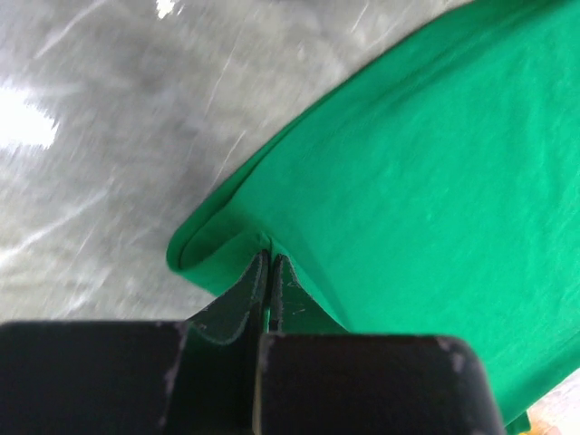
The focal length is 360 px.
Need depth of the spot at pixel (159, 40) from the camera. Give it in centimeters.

12.3

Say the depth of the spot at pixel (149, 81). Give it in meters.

0.128

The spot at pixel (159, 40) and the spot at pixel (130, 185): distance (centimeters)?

5.7

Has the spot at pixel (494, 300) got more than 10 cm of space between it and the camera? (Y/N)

Y.

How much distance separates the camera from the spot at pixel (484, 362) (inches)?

14.9

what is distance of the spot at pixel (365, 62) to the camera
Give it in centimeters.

15.8

